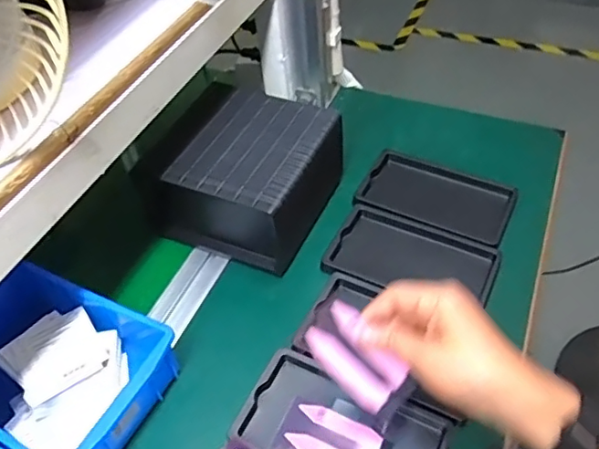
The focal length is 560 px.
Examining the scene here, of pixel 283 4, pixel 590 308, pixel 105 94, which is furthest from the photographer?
pixel 590 308

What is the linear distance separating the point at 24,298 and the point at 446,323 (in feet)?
1.291

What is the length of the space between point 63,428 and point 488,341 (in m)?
0.339

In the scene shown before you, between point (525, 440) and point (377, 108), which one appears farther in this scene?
point (377, 108)

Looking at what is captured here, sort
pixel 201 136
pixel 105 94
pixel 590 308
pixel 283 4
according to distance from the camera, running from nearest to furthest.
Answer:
pixel 105 94 < pixel 201 136 < pixel 283 4 < pixel 590 308

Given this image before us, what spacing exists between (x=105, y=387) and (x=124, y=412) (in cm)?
4.6

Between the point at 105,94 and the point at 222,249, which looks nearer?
the point at 105,94

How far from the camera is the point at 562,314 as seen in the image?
137.9cm

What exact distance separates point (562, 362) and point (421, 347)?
3.148ft

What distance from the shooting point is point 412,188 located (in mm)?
672

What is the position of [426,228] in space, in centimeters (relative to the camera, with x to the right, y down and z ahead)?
(13.6, 0.4, 60.0)

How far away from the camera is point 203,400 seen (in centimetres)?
48.1

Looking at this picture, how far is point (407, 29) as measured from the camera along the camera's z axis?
7.364 ft

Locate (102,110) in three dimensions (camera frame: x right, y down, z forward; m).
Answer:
(-0.142, -0.082, 0.407)

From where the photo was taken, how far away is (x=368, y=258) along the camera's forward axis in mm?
620

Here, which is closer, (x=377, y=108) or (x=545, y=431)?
(x=545, y=431)

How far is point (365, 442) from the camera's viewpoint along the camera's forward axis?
452 mm

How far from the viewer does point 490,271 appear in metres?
0.570

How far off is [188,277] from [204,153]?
0.127 meters

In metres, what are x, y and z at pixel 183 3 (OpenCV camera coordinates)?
(-0.098, -0.188, 0.477)

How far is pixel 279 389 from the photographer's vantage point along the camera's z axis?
0.493m

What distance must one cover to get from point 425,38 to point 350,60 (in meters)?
0.293

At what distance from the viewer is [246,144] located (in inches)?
22.18
